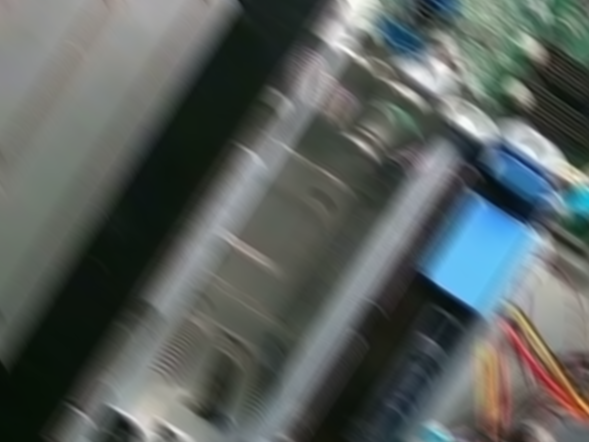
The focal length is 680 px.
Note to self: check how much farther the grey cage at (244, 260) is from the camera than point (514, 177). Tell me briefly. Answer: Depth-wise, the grey cage at (244, 260) exceeds point (514, 177) by 16.1 centimeters.
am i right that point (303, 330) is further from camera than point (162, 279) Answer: Yes.
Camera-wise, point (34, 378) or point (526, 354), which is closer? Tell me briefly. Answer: Measured from the camera, the closer of point (34, 378) and point (526, 354) is point (34, 378).
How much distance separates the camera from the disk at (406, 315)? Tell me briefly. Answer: The disk at (406, 315) lies at roughly 17.9 centimeters from the camera.
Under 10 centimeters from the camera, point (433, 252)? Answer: No.
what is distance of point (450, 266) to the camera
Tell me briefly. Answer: The z-distance from the camera to point (450, 266) is 17.4 centimeters.
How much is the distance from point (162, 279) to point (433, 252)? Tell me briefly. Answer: In the real scene, point (162, 279) and point (433, 252) are separated by 6.9 centimeters, point to point.
